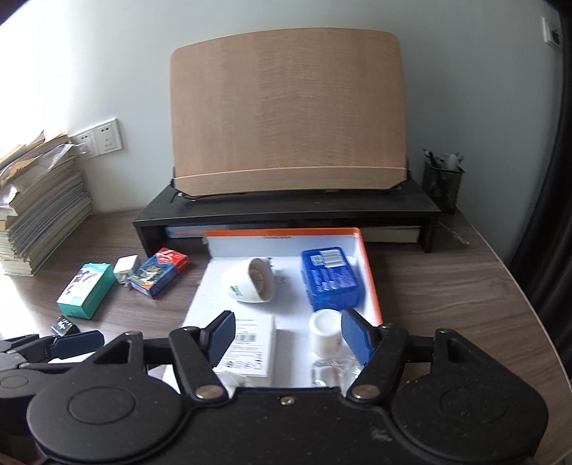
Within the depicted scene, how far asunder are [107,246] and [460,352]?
0.609 metres

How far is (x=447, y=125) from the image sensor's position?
45.6 cm

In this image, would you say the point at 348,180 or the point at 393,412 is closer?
the point at 393,412

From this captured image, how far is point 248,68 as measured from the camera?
350mm

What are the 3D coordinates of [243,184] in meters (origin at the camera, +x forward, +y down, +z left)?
(0.409, -0.104, 0.069)

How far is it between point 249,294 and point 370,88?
35.3 centimetres

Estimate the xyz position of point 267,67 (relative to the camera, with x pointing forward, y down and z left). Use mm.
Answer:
(348, -289, 32)

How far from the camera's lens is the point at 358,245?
0.354 m

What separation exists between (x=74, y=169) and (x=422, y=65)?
0.910 meters

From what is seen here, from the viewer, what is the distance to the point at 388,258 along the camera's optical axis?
15.32 inches

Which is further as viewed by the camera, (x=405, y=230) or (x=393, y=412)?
(x=405, y=230)

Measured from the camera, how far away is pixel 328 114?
37.1 cm

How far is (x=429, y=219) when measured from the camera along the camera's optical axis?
14.24 inches

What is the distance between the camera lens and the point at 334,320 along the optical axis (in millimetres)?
234

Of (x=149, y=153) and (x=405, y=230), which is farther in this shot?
(x=149, y=153)

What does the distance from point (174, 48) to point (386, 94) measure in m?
0.435

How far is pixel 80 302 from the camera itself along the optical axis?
304 millimetres

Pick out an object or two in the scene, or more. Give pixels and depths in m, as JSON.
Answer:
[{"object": "orange-rimmed tray", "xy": [364, 266], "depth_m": 0.308}]
